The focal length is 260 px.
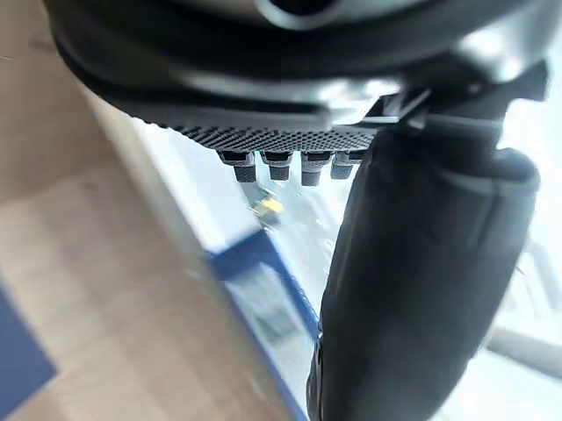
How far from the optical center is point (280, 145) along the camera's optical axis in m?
0.076

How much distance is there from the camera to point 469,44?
0.039m

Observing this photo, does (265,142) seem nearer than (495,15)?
No

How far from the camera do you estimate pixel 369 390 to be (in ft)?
0.199

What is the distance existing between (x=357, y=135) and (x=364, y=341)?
0.049 metres

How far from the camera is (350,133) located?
6.6 cm

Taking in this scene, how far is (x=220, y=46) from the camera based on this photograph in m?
0.042

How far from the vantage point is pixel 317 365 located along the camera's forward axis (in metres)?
0.074

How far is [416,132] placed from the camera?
4.8cm

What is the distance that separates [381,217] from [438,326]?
0.078ft

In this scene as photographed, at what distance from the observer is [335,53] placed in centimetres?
4.1

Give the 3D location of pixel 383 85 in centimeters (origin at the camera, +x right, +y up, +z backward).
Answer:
(1.6, 2.4, -4.5)

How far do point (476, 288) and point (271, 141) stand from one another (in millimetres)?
58

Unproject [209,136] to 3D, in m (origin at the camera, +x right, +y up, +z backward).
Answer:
(-0.022, 0.023, -0.070)

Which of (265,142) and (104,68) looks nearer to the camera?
(104,68)

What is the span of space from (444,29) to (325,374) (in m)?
0.076

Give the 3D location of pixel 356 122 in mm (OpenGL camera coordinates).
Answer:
(14, 22, -56)

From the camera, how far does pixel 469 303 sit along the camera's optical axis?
0.158 feet

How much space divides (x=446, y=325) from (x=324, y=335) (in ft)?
0.099
